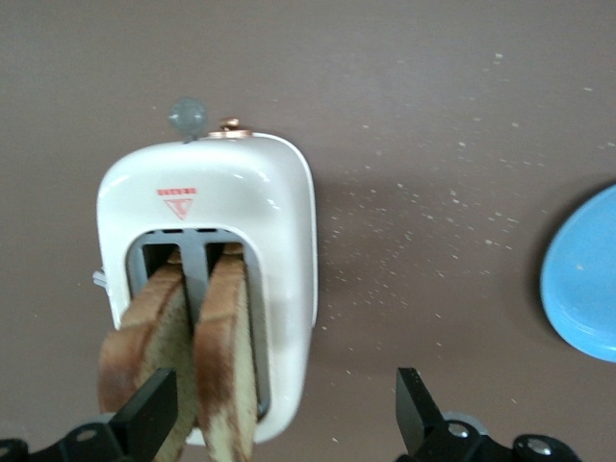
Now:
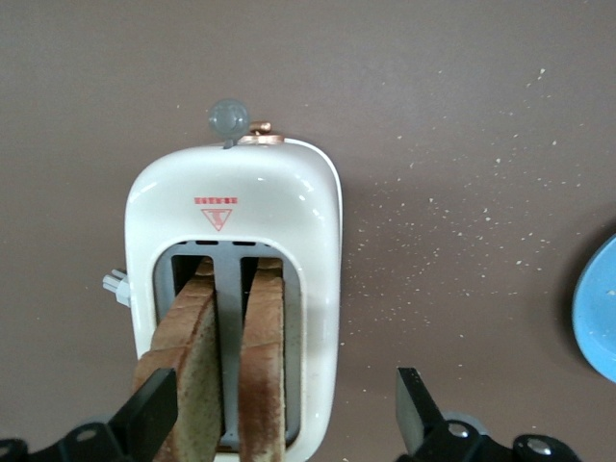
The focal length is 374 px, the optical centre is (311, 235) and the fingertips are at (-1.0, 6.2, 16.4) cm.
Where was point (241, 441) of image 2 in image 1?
[200, 404]
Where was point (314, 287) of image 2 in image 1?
[274, 268]
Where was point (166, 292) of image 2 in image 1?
[140, 279]
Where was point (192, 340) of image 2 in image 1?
[158, 319]
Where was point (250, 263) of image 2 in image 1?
[215, 248]
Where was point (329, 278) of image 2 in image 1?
[290, 260]
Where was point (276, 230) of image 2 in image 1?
[234, 216]
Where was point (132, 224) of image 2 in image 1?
[103, 218]
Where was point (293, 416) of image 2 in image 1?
[263, 391]
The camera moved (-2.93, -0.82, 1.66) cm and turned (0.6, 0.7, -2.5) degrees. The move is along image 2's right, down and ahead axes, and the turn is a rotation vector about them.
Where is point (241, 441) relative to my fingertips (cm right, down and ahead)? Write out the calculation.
In image 1: (200, 404)
Lens distortion: small
With the camera's turn undone = (200, 404) rotated by (-0.6, -0.7, 2.5) degrees = (187, 404)
Shift in x = 187 − 241 = -54 px
Pixels from centre = 187 − 311 = -124 px
Depth = (focal length × move right − pixels from centre × move ahead) / shift = (374 × (-2.93) − (-124) × 1.66) / (-54) = (-1095.82 − (-205.84)) / (-54) = -889.98 / (-54) = 16.5 cm
Right of the camera = (x − centre x) × depth / focal length = (241 − 311) × 16.5 / 374 = -3.1 cm
Down from the camera = (y − centre y) × depth / focal length = (441 − 235) × 16.5 / 374 = 9.1 cm
From the fingertips = (right, down, depth) − fingertips = (-3.1, 9.1, 16.5) − (-1.0, 6.2, 16.4) = (-2.1, 2.9, 0.1) cm
Between the fingers? no
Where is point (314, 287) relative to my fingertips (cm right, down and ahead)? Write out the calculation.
In image 1: (274, 268)
Lens distortion: small
With the camera's turn undone = (274, 268) rotated by (-0.6, -0.7, 2.5) degrees = (268, 270)
Shift in x = 268 − 314 = -46 px
Pixels from centre = 268 − 311 = -43 px
Depth = (focal length × move right − pixels from centre × move ahead) / shift = (374 × (-2.93) − (-43) × 1.66) / (-46) = (-1095.82 − (-71.38)) / (-46) = -1024.44 / (-46) = 22.3 cm
Right of the camera = (x − centre x) × depth / focal length = (314 − 311) × 22.3 / 374 = 0.2 cm
Down from the camera = (y − centre y) × depth / focal length = (287 − 235) × 22.3 / 374 = 3.1 cm
From the fingertips = (right, down, depth) − fingertips = (0.2, 3.1, 22.3) − (-1.0, 6.2, 16.4) = (1.2, -3.1, 5.9) cm
Between the fingers? no
